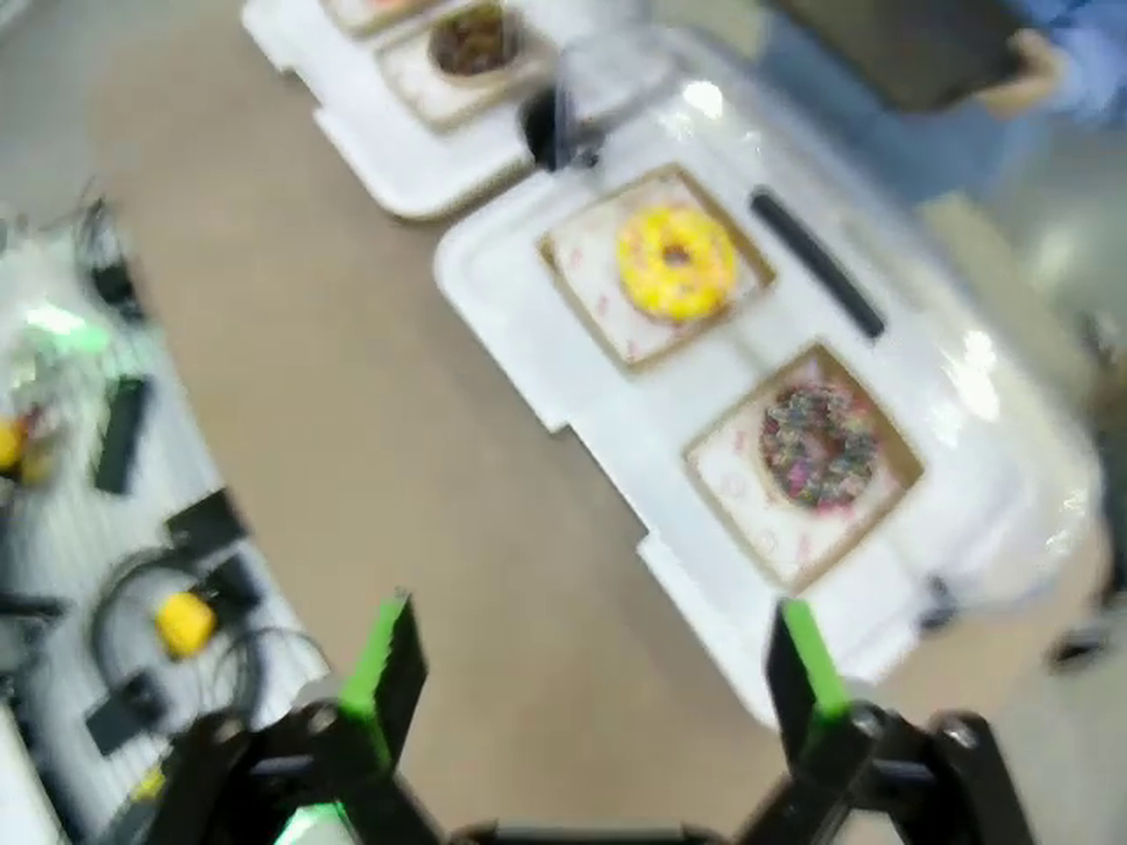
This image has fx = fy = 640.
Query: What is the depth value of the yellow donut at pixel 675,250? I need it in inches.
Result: 18.4 in
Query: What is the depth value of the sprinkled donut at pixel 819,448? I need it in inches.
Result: 16.7 in
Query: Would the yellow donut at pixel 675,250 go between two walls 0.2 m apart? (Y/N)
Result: Y
